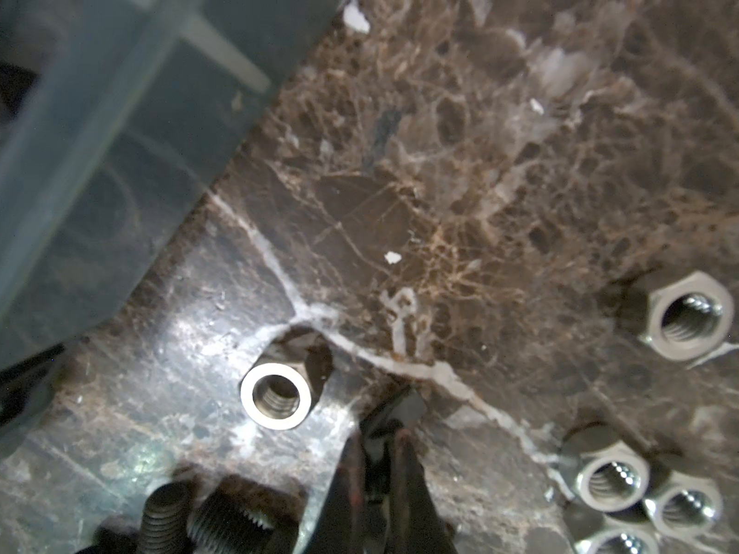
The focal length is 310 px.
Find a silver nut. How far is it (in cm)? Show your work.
Position in the image: (605, 472)
Edge pixels: (577, 495), (627, 444)
Size in pixels = √((627 − 577)² + (495 − 444)²) = 71 px
Physical size ≈ 2.1 cm
Depth = focal length × physical size / size in pixels = 310 × 2.1 / 71 = 9.2 cm
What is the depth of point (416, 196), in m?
0.086
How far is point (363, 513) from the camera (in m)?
0.074
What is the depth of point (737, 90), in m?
0.077
